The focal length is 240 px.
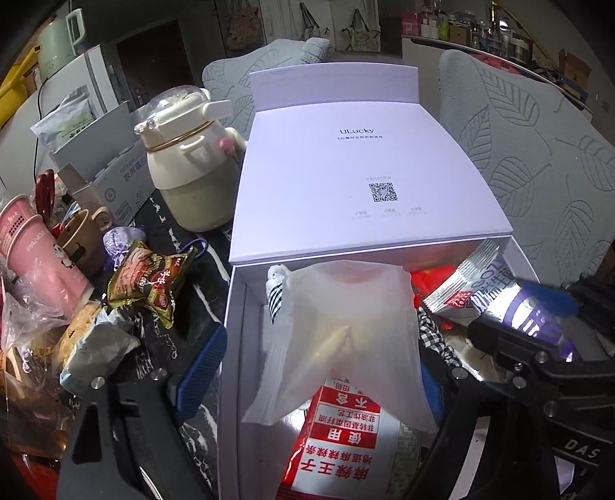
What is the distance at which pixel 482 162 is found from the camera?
0.938 feet

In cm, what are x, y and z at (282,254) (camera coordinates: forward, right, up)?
(14.9, -1.5, 0.4)

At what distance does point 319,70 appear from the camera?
0.730 ft

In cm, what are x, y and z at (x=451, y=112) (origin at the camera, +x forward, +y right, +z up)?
(28.3, 24.4, 24.7)

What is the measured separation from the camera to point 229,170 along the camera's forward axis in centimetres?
22.1

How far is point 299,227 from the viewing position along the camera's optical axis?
0.157 meters

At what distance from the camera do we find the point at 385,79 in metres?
0.227

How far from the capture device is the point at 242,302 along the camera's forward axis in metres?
0.152

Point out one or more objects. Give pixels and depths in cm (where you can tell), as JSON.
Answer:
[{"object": "brown snack pack", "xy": [150, 281], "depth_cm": 18.0}, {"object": "white box", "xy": [236, 319], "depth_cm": 13.9}, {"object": "brown mug", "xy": [83, 235]}, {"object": "translucent plastic bag", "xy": [346, 331]}, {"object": "red-and-white pack", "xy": [342, 442], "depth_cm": 6.9}, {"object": "cream kettle", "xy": [188, 169], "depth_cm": 19.0}]

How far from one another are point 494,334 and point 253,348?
0.151m

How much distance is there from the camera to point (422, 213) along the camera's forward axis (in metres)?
0.153

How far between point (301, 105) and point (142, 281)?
26.9 cm

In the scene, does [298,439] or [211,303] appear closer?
[298,439]

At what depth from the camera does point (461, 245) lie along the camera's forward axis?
14.5cm

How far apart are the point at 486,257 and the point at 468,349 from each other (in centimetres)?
7.1

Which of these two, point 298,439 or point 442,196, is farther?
point 442,196

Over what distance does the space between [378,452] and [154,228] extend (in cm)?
36.0

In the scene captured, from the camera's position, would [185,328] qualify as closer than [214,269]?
Yes
